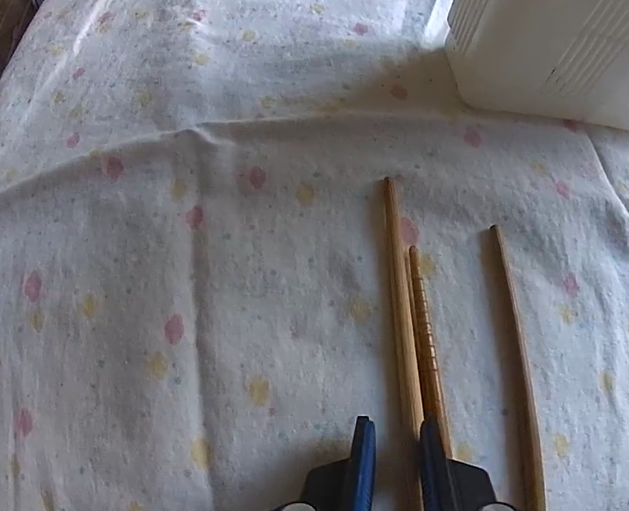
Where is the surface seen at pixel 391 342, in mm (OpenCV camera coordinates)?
(25, 28, 139)

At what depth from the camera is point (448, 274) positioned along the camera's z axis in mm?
148

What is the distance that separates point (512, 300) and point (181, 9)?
0.727ft

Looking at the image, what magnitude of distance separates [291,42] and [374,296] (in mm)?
132

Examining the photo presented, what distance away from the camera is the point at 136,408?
0.129 meters

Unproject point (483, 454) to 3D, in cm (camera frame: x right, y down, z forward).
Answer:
(5.3, 6.4, 12.3)

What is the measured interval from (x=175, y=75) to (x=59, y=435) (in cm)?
15.5

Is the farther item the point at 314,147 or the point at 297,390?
the point at 314,147

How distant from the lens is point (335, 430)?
0.417 ft

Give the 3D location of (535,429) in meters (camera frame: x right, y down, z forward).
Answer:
(0.072, 0.057, 0.123)

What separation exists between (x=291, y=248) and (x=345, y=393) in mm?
52

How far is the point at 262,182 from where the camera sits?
0.530ft

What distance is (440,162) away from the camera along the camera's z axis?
6.56 inches

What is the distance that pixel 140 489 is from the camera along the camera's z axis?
0.388 ft

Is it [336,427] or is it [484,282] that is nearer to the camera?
[336,427]

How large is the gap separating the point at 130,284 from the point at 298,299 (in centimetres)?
6.0

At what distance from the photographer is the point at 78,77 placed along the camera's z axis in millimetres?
190

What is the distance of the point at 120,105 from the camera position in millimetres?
180

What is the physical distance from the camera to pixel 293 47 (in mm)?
194

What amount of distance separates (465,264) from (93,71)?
20.1cm

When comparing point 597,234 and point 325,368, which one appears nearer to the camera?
point 325,368
